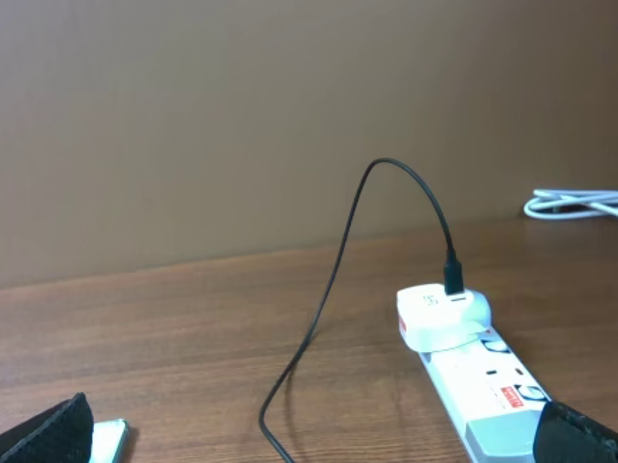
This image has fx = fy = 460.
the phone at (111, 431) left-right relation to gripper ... left
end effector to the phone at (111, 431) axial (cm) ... 19.5
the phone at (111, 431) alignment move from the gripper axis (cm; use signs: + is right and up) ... -15.9, -20.3
